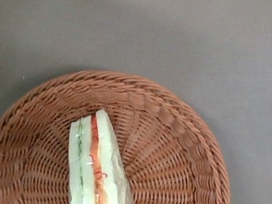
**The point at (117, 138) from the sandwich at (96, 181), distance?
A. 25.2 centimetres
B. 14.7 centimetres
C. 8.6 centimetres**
C

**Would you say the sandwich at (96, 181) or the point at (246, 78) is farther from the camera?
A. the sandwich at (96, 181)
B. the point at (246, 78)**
B

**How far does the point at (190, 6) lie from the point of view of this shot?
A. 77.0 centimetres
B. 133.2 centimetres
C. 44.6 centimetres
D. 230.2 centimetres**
C

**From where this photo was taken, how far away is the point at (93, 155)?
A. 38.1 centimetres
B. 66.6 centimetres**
A

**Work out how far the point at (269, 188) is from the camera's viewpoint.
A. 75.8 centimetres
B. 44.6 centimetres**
B

